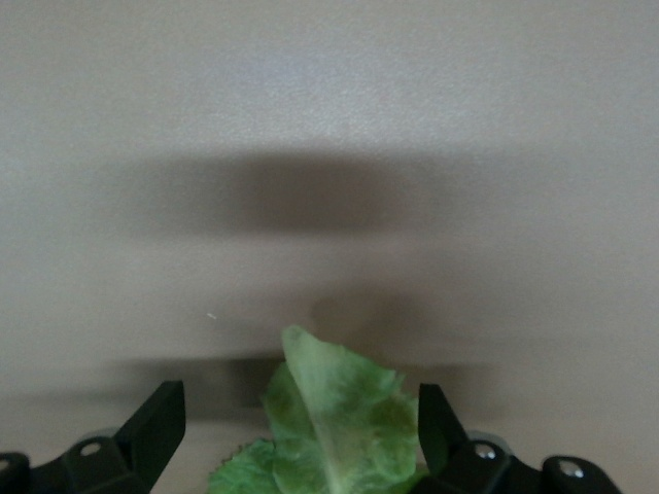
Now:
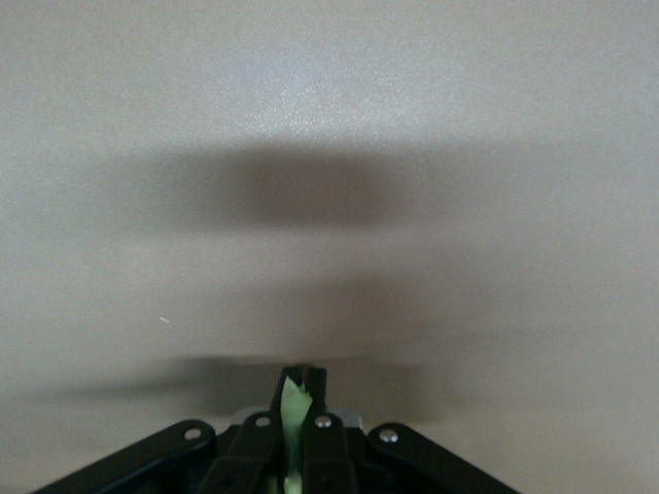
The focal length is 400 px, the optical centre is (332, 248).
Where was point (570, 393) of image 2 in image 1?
[616, 402]
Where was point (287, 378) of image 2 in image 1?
on the gripper
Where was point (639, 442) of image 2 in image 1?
out of view
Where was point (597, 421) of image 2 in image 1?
[643, 432]
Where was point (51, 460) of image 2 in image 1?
hidden
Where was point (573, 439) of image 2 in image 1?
[616, 450]
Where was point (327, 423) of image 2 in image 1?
on the gripper
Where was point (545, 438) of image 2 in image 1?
[588, 447]
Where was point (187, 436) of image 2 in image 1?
on the gripper
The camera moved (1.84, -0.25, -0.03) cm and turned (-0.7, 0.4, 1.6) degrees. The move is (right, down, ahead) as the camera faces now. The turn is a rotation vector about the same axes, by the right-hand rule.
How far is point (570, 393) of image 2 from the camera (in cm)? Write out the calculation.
In image 1: (616, 402)
Lens distortion: small
Without the rotation = (616, 402) rotated by (0.7, -0.4, -1.6) degrees = (615, 388)
Shift in x = 615 - 570 = 45 px
Pixels from centre = 615 - 332 = 283 px
Depth = (focal length × move right - pixels from centre × move ahead) / shift = (400 × 1.84 - 283 × (-0.03)) / 45 = (736 - (-8.49)) / 45 = 744.49 / 45 = 16.5 cm
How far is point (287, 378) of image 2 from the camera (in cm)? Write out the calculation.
In image 1: it moves with the camera, so can't triangulate
Estimated depth ≈ 14.7 cm
